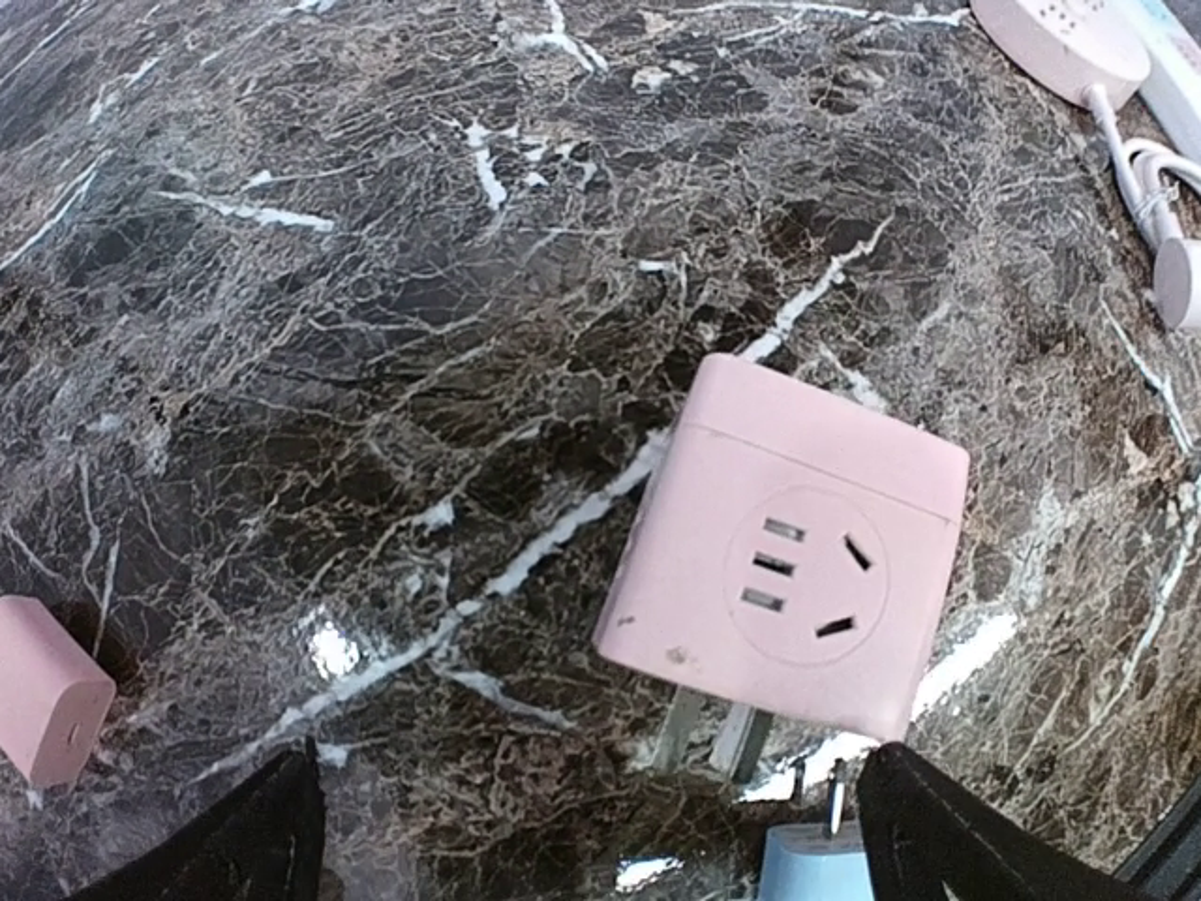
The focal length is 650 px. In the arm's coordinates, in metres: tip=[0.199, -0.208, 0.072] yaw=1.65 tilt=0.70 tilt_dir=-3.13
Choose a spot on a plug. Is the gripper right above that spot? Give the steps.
Plug: at (781, 580)
Spot straight below the gripper: (586, 735)
Error right in the picture ≈ 0.031 m
Error up in the picture ≈ 0.035 m
Picture right, in the arm's axes = (cos(yaw), sin(yaw)) = (cos(1.65), sin(1.65)) = (-0.079, 0.997)
Picture up, in the arm's axes = (-sin(yaw), cos(yaw)) = (-0.997, -0.079)
Move = error right × picture right + error up × picture up = 0.031 × (-0.079, 0.997) + 0.035 × (-0.997, -0.079) = (-0.037, 0.028) m
Goal = tip + move = (0.199, -0.208) + (-0.037, 0.028) = (0.162, -0.180) m
Distance to move = √((-0.037)² + 0.028²) = 0.046 m
Lined up (within 0.02 m)? 0.046 ≥ 0.02, so no
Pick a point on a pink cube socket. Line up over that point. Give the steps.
Pink cube socket: at (57, 695)
Spot straight below the gripper: (586, 735)
Error right in the picture ≈ -0.145 m
Error up in the picture ≈ 0.001 m
Picture right, in the arm's axes = (cos(yaw), sin(yaw)) = (cos(1.65), sin(1.65)) = (-0.079, 0.997)
Picture up, in the arm's axes = (-sin(yaw), cos(yaw)) = (-0.997, -0.079)
Move = error right × picture right + error up × picture up = -0.145 × (-0.079, 0.997) + 0.001 × (-0.997, -0.079) = (0.010, -0.145) m
Goal = tip + move = (0.199, -0.208) + (0.010, -0.145) = (0.209, -0.353) m
Distance to move = √(0.010² + (-0.145)²) = 0.145 m
Lined up already (within 0.02 m)? 0.145 ≥ 0.02, so no
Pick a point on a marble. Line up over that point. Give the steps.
Marble: at (372, 280)
Spot straight below the gripper: (586, 735)
Error right in the picture ≈ -0.063 m
Error up in the picture ≈ 0.128 m
Picture right, in the arm's axes = (cos(yaw), sin(yaw)) = (cos(1.65), sin(1.65)) = (-0.079, 0.997)
Picture up, in the arm's axes = (-sin(yaw), cos(yaw)) = (-0.997, -0.079)
Move = error right × picture right + error up × picture up = -0.063 × (-0.079, 0.997) + 0.128 × (-0.997, -0.079) = (-0.123, -0.073) m
Goal = tip + move = (0.199, -0.208) + (-0.123, -0.073) = (0.076, -0.281) m
Distance to move = √((-0.123)² + (-0.073)²) = 0.143 m
Lined up already (within 0.02 m)? 0.143 ≥ 0.02, so no
